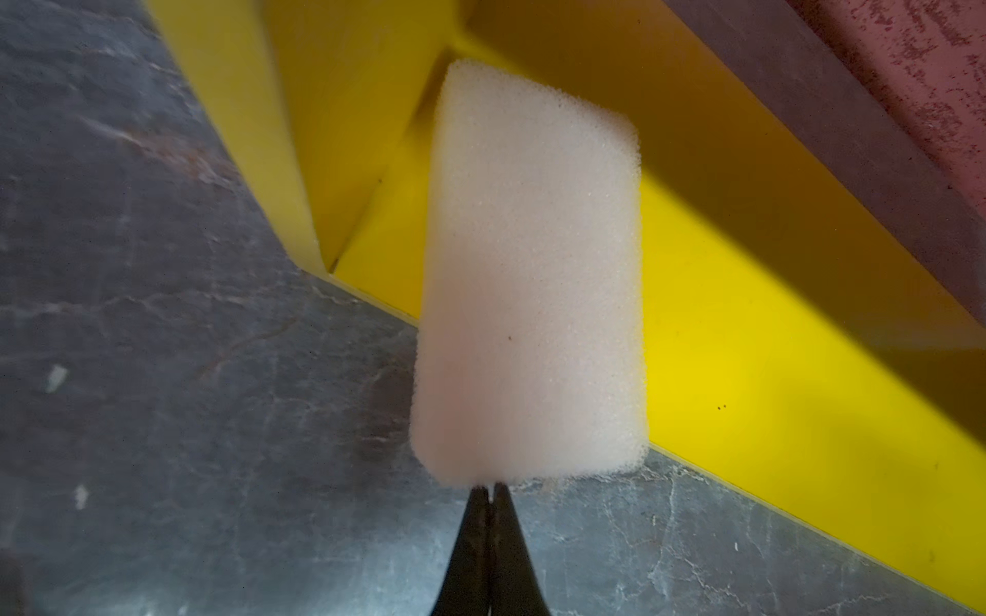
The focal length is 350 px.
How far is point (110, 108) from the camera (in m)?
0.10
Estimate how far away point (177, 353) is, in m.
0.10
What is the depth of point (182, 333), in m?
0.10
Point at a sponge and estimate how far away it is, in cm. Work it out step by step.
Pixel: (529, 370)
Edges: (519, 77), (529, 477)
Apparent size = √((529 − 519)² + (477 − 77)²) = 400 px
True size ≈ 11.6 cm
Depth = focal length × true size / apparent size = 350 × 11.6 / 400 = 10.2 cm
